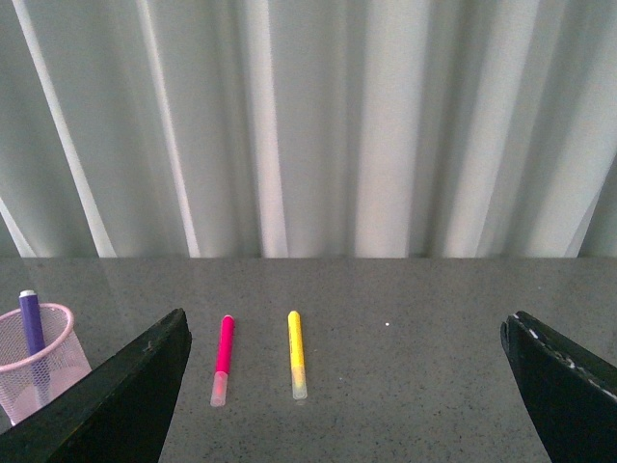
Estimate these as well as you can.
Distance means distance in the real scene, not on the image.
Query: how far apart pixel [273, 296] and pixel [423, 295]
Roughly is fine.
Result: 225 millimeters.
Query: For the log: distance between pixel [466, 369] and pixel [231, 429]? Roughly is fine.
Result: 273 millimeters.
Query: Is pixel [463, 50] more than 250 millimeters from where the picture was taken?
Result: Yes.
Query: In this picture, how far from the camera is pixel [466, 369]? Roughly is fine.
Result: 449 millimeters.
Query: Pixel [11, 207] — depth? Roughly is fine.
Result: 631 millimeters.
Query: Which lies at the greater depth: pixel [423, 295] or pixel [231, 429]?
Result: Pixel [423, 295].
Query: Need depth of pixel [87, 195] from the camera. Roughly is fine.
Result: 608 millimeters.
